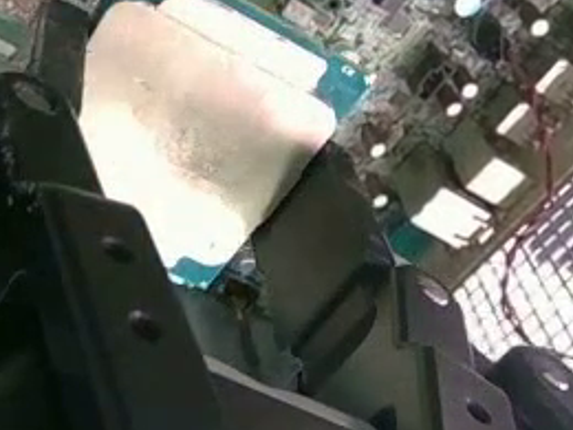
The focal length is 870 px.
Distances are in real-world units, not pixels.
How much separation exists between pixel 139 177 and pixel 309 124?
3.0 centimetres

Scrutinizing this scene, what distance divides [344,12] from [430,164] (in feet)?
0.202

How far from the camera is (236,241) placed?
157 mm

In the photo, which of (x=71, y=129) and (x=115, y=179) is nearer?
(x=71, y=129)

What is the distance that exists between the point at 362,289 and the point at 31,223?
0.057m

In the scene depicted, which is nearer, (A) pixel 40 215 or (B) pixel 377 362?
(A) pixel 40 215

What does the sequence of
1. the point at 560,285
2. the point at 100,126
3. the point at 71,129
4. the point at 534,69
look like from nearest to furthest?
the point at 71,129, the point at 100,126, the point at 560,285, the point at 534,69

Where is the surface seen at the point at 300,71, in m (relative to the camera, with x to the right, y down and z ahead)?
(0.002, -0.023, 0.140)

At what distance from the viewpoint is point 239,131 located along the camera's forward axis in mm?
144

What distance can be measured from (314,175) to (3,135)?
0.063 meters

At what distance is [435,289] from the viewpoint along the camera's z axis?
0.418ft

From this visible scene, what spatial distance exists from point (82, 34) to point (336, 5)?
16.8 centimetres

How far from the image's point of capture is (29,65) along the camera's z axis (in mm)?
122

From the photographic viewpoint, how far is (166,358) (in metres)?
0.076

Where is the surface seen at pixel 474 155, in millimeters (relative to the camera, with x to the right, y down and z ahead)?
(61, -20, 306)

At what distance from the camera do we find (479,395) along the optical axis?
0.337 feet

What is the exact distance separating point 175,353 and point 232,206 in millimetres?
77

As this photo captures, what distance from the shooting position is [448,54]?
0.303 meters

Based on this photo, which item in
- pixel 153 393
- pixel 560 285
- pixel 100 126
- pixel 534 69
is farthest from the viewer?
pixel 534 69

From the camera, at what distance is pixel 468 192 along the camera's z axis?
0.308 meters

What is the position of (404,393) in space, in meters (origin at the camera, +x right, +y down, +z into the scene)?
(0.013, 0.020, 0.102)

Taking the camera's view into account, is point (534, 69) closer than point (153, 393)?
No

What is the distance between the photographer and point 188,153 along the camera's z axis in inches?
5.71
